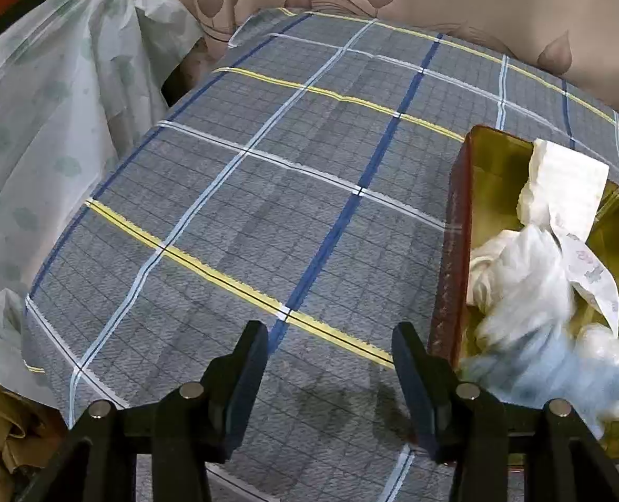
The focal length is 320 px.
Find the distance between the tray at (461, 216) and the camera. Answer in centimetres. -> 18.7cm
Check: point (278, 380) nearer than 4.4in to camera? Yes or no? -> no
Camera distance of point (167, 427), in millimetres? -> 64mm
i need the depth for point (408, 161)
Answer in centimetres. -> 25.7cm
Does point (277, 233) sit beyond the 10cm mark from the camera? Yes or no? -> yes
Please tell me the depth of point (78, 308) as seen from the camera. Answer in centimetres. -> 19.6cm
